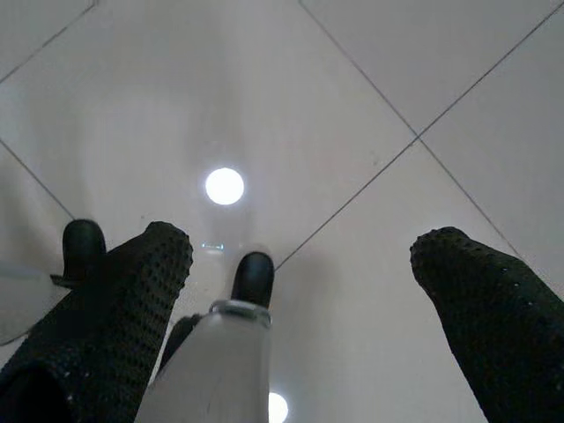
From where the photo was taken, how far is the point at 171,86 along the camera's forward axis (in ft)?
1.984

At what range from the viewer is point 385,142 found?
24.64 inches

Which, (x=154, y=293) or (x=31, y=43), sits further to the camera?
(x=31, y=43)

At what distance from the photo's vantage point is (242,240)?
0.606 metres

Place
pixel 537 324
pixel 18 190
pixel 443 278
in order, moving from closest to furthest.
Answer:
1. pixel 537 324
2. pixel 443 278
3. pixel 18 190

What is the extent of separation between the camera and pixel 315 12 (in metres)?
0.620

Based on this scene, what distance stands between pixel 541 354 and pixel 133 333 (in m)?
0.075

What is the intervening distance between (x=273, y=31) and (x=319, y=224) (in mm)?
345

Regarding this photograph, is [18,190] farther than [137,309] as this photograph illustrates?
Yes

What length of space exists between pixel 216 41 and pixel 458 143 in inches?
18.24

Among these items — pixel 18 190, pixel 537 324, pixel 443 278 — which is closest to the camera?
pixel 537 324

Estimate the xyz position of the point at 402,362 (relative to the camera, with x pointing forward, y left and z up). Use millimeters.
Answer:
(614, -212, -269)

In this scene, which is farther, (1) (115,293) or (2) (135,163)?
(2) (135,163)

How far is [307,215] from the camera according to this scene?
615 mm

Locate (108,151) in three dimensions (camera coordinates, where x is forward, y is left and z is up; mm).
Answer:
(597, 289, 96)

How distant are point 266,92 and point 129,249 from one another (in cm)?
57.5

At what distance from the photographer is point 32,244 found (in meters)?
0.585

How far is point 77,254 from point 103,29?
1.241ft

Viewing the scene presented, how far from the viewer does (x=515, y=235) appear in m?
0.635

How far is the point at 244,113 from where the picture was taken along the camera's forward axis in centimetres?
61.2

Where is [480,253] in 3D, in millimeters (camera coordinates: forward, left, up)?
(72, -41, -9)

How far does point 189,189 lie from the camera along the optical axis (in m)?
0.605

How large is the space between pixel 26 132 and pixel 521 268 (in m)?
0.713
